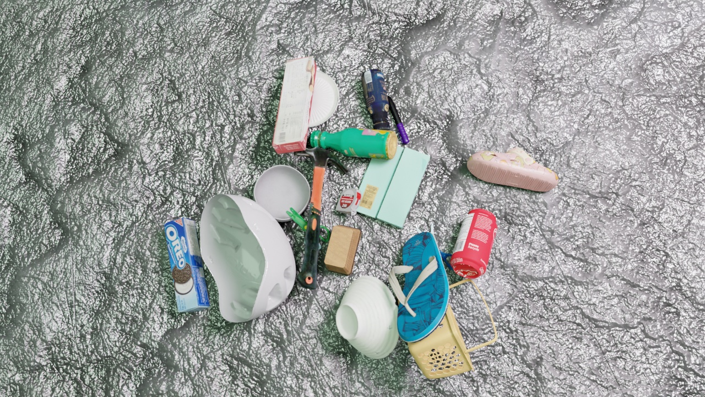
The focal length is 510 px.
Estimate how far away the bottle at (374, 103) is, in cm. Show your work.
Opposite edges: (371, 69), (380, 129)
Actual size ~ 14.8 cm
Apparent size = sqrt((380 - 371)**2 + (129 - 69)**2) = 61 px
Distance = focal length * actual size / apparent size = 510 * 14.8 / 61 = 123.7 cm
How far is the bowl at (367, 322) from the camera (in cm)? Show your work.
Opposite edges: (368, 275), (368, 357)
Actual size ~ 17.3 cm
Apparent size = 357 - 275 = 82 px
Distance = focal length * actual size / apparent size = 510 * 17.3 / 82 = 107.6 cm
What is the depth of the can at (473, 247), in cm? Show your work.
Opposite edges: (485, 209), (463, 277)
Actual size ~ 15.2 cm
Apparent size = sqrt((485 - 463)**2 + (277 - 209)**2) = 71 px
Distance = focal length * actual size / apparent size = 510 * 15.2 / 71 = 109.2 cm
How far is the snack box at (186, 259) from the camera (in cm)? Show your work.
Opposite edges: (179, 218), (194, 311)
Actual size ~ 23.0 cm
Apparent size = sqrt((194 - 179)**2 + (311 - 218)**2) = 94 px
Distance = focal length * actual size / apparent size = 510 * 23.0 / 94 = 124.8 cm
